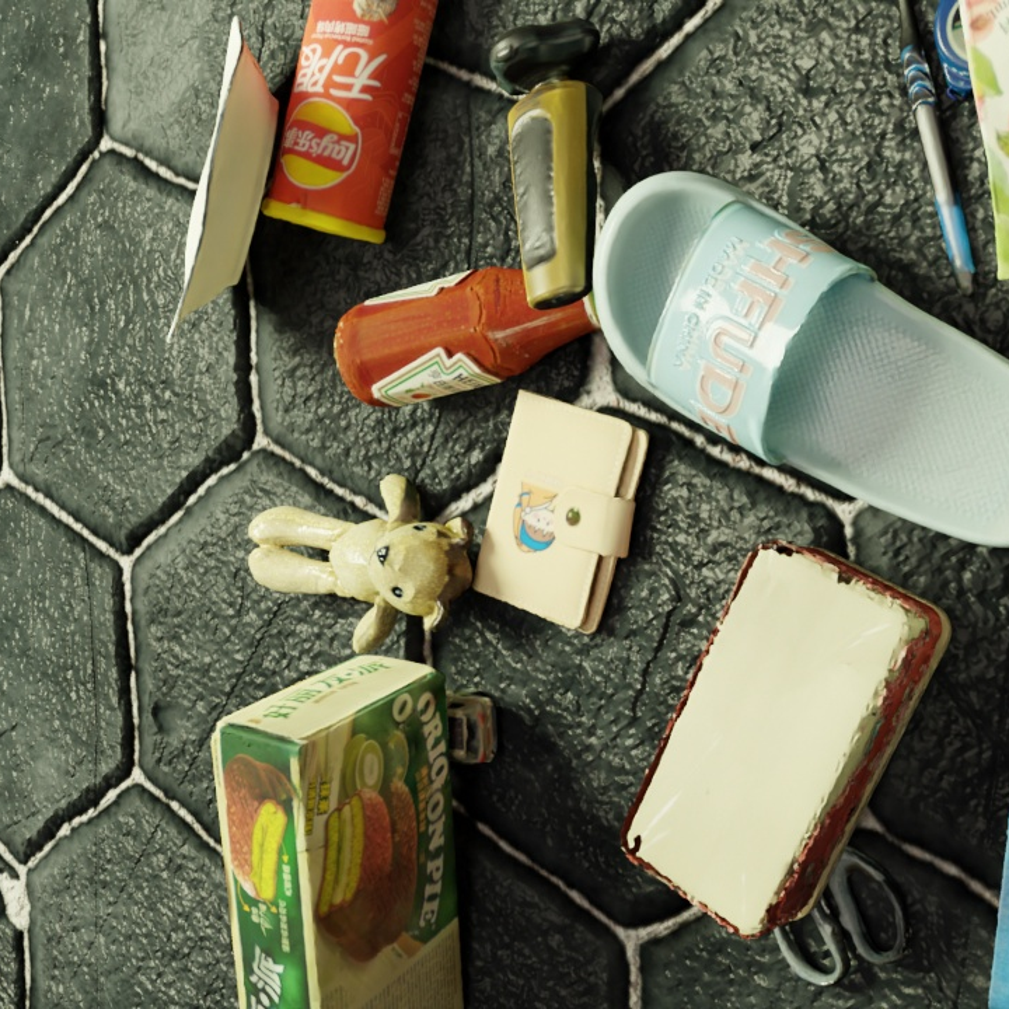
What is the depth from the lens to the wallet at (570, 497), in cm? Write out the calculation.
Edge pixels: (592, 410), (537, 616)
Real span across the view ~ 11.4 cm
Span in pixels = sqrt((592 - 537)**2 + (616 - 410)**2) = 213 px
Focal length ~ 1290 px
Depth = focal length * real span / span in pixels = 1290 * 11.4 / 213 = 69.0 cm
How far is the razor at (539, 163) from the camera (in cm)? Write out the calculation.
Edge pixels: (544, 23), (544, 309)
Real span across the view ~ 14.3 cm
Span in pixels = 309 - 23 = 286 px
Depth = focal length * real span / span in pixels = 1290 * 14.3 / 286 = 64.5 cm
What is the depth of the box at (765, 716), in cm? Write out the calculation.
Edge pixels: (868, 572), (697, 908)
Real span across the view ~ 17.2 cm
Span in pixels = sqrt((868 - 697)**2 + (908 - 572)**2) = 377 px
Depth = focal length * real span / span in pixels = 1290 * 17.2 / 377 = 58.9 cm
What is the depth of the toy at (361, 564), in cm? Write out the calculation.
Edge pixels: (247, 564), (471, 564)
Real span across the view ~ 12.8 cm
Span in pixels = 471 - 247 = 224 px
Depth = focal length * real span / span in pixels = 1290 * 12.8 / 224 = 73.7 cm
